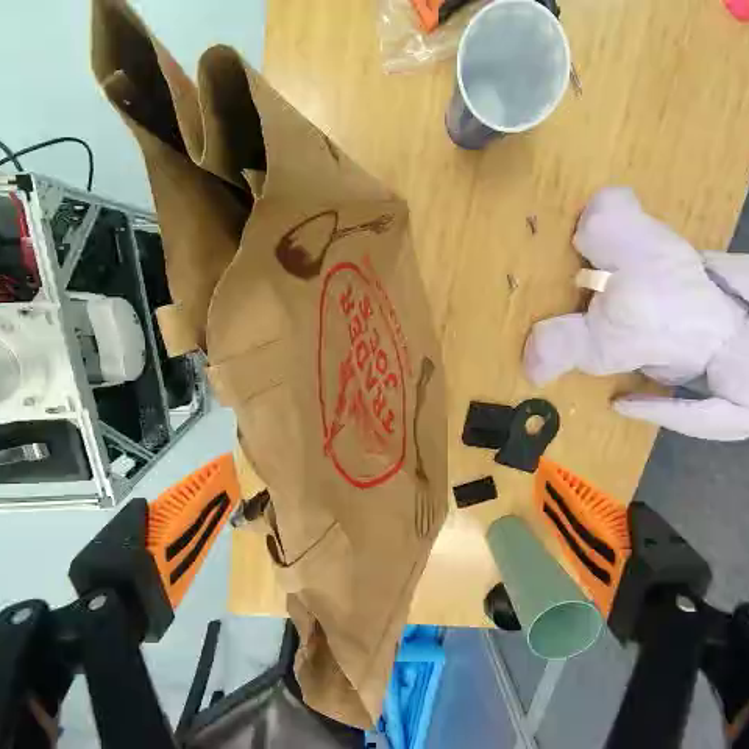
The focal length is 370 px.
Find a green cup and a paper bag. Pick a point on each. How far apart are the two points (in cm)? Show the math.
Green cup: at (562, 623), depth ~ 46.0 cm
Paper bag: at (295, 281), depth ~ 21.1 cm
Gap in the image plane ~ 44.6 cm
Depth gap = 46.0 - 21.1 = 24.9 cm
Distance = sqrt(gap in the image plane**2 + depth gap**2) = sqrt(44.6**2 + 24.9**2) = 51.1 cm
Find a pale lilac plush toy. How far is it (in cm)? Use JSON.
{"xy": [679, 312], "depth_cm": 36.7}
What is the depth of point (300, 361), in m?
0.21
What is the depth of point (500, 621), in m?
0.60
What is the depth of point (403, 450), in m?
0.35
